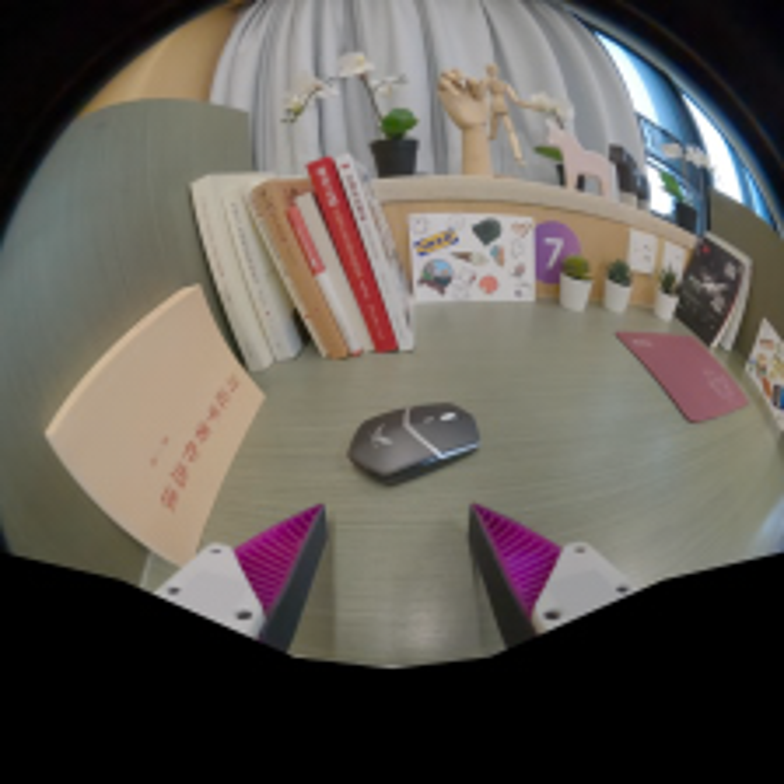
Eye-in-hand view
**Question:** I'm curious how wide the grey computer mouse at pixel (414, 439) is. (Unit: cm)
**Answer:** 5.3 cm

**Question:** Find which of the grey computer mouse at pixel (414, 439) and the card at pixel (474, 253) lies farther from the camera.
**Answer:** The card

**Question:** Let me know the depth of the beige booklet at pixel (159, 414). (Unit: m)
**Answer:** 0.188 m

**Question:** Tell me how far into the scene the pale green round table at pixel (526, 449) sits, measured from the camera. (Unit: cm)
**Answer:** 24.0 cm

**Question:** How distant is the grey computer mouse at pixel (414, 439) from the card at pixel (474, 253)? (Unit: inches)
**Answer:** 14.2 in

